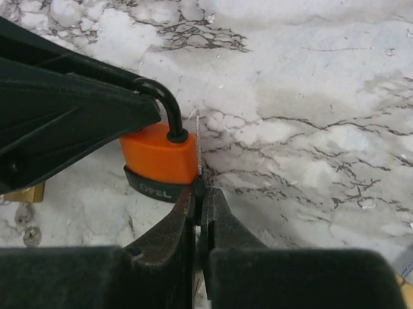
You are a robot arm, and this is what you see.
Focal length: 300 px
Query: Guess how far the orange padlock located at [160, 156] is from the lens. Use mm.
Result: 153 mm
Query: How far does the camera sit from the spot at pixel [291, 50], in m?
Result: 0.18 m
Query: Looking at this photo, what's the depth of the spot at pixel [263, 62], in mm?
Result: 184 mm
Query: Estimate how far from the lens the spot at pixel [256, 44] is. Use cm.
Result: 19 cm
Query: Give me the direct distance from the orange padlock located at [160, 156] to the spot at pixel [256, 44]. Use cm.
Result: 10 cm
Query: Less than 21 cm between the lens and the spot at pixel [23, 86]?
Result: yep
